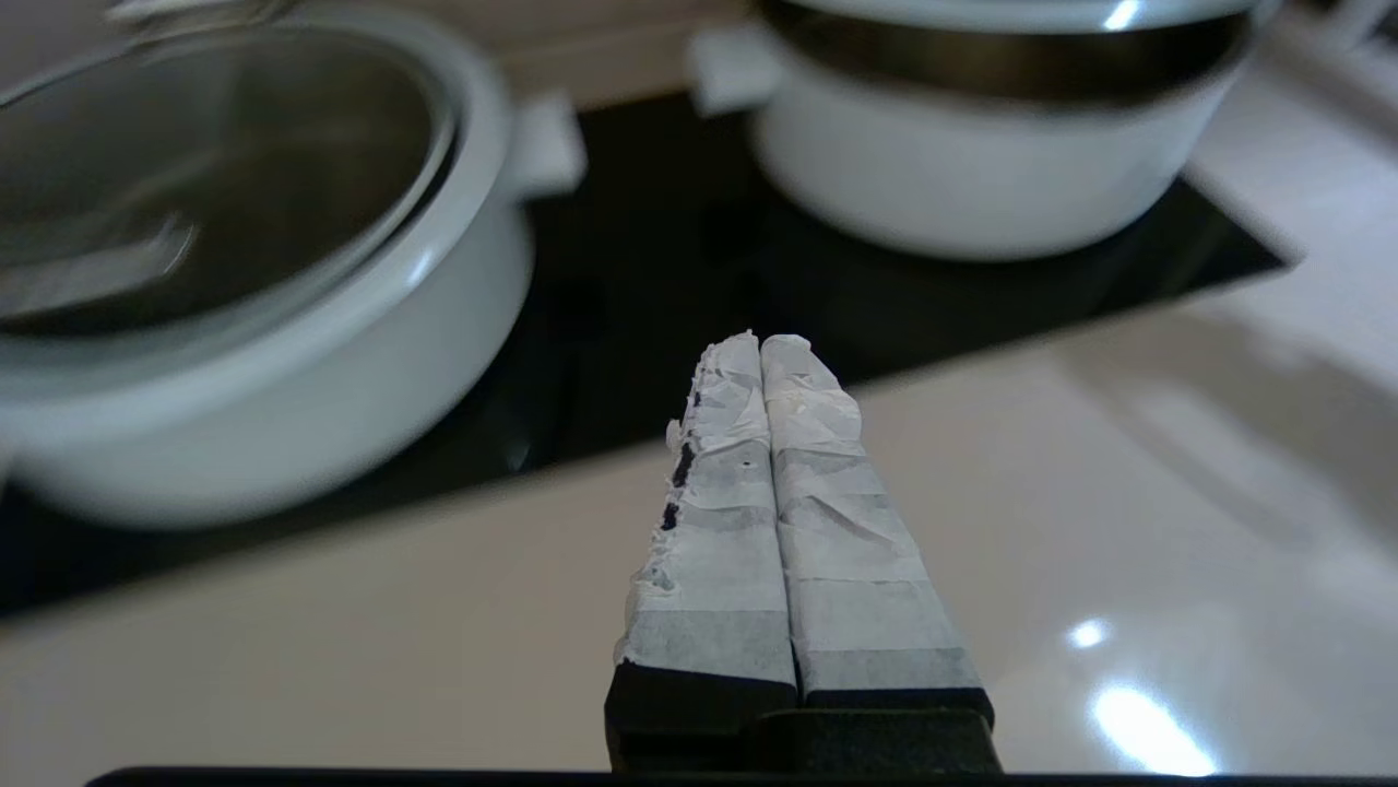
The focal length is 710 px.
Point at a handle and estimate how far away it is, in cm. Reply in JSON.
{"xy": [730, 63], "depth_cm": 46.7}
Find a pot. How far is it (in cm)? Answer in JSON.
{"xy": [225, 386], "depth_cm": 30.0}
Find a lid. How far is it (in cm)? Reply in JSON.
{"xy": [221, 160], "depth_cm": 45.1}
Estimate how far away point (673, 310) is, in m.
0.473
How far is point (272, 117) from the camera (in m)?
0.455
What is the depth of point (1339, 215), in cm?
48.8
